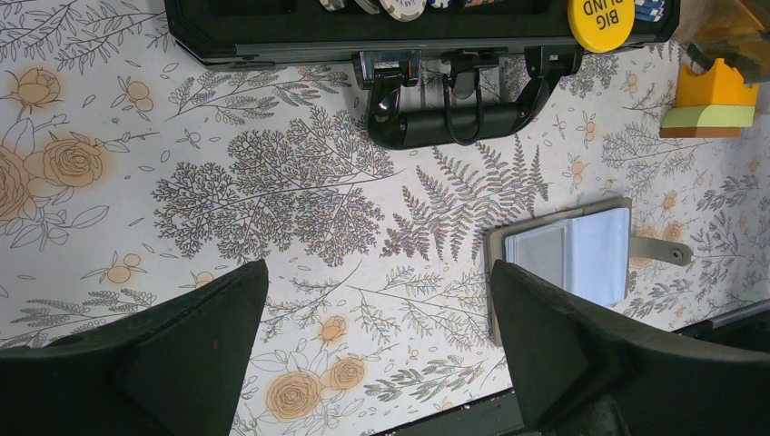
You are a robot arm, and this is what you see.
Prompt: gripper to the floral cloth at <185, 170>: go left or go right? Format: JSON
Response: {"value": "left"}

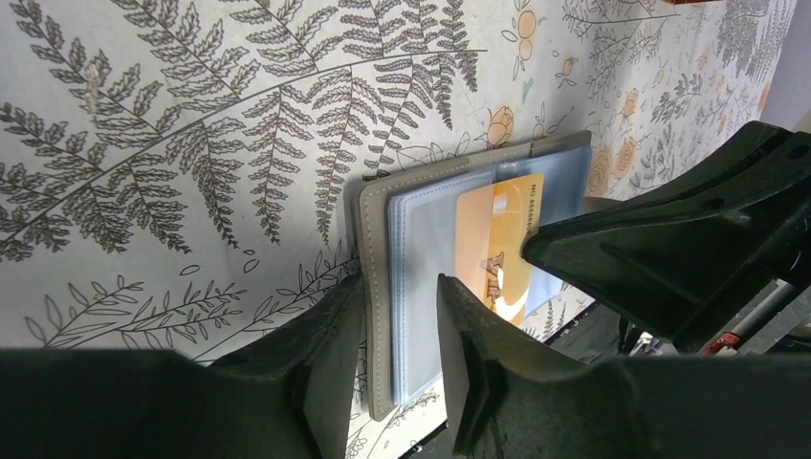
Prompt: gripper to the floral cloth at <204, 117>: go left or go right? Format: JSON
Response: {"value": "left"}

